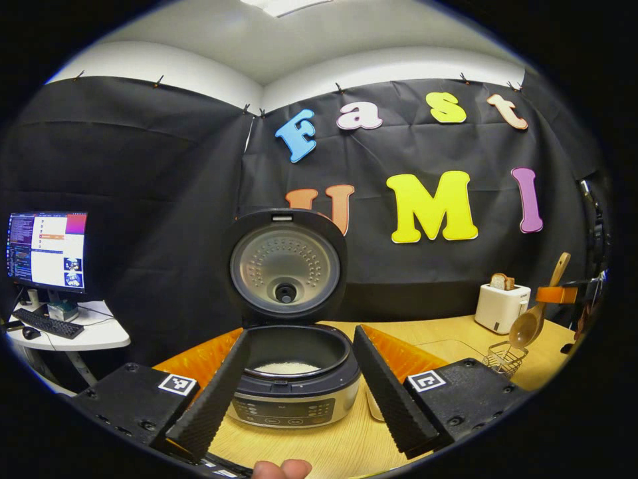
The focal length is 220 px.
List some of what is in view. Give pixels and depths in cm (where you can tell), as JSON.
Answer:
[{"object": "wooden spoon", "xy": [528, 326]}, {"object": "side desk", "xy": [80, 332]}, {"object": "rice cooker", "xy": [292, 392], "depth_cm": 16.8}, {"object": "wire chopstick holder", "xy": [504, 358]}]

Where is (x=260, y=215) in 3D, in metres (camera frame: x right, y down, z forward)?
(-0.088, -0.042, 0.308)

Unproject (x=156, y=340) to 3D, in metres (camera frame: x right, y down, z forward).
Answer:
(-0.706, 0.513, 0.626)

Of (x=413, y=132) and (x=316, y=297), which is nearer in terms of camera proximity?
(x=316, y=297)

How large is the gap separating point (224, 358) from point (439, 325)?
0.743 metres

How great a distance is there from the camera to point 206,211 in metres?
0.886

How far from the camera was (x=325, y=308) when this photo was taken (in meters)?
0.375

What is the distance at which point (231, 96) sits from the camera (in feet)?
4.038

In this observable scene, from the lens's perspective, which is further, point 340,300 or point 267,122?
point 267,122

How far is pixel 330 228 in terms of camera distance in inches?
12.76

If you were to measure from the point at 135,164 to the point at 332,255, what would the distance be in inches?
35.76

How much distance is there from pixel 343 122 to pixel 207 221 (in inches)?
32.92

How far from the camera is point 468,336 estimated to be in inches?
18.13

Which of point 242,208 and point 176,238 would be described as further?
point 242,208

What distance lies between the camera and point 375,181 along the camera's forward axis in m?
0.779

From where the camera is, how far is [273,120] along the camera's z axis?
1027 millimetres

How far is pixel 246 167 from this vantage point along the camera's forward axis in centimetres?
102.3

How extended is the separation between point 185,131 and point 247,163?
0.400 meters
